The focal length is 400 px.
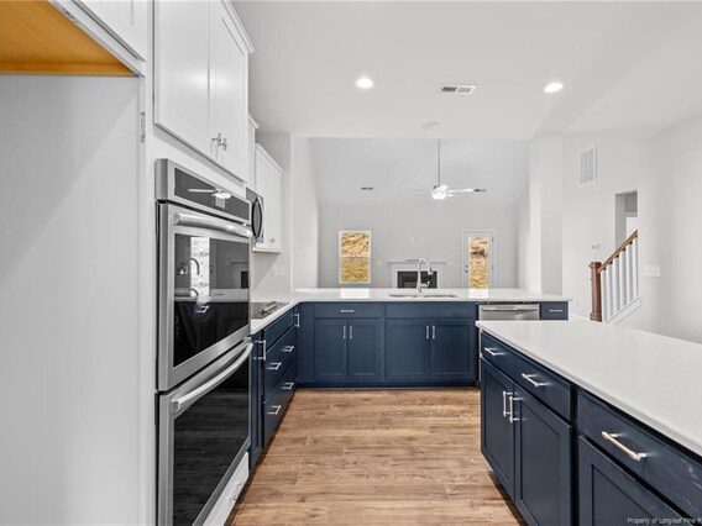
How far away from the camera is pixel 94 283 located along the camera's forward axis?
1075 mm

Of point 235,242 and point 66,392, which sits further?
point 235,242

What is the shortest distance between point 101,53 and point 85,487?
3.68 feet

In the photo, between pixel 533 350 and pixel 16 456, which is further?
pixel 533 350

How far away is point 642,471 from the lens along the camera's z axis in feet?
3.04

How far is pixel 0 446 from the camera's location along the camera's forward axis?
1.06m

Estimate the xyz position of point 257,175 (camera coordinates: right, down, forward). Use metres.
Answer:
(-0.79, -0.74, 3.40)

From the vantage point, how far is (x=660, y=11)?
87.7 inches

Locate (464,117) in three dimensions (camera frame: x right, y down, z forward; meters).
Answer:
(1.10, -1.41, 3.80)

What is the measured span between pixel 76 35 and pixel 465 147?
7.19 meters

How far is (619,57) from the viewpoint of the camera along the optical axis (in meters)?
2.72

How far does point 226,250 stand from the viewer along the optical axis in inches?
62.1

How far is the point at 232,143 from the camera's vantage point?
182cm

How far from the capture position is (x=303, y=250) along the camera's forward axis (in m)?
6.54

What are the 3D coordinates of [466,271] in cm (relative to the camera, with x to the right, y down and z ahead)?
(262, 18, 885)

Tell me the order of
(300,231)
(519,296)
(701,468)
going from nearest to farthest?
1. (701,468)
2. (519,296)
3. (300,231)

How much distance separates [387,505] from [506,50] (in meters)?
2.83

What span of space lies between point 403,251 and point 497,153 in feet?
9.21

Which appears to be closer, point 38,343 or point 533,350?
point 38,343

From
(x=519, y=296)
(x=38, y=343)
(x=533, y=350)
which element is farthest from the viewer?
(x=519, y=296)

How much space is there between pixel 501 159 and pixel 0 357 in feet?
26.3

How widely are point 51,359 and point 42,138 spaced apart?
577 mm

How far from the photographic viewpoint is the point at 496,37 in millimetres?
2464
